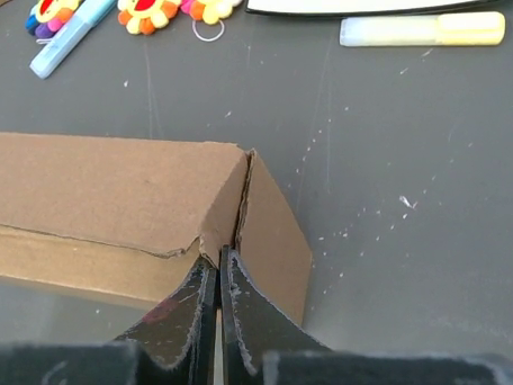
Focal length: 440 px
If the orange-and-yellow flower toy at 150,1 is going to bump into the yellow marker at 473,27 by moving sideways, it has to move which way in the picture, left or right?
right

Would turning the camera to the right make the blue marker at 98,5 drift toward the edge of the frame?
yes

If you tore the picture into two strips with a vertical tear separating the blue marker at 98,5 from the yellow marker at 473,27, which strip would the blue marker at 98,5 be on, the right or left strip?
left

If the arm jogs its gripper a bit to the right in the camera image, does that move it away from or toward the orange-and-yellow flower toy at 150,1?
away from

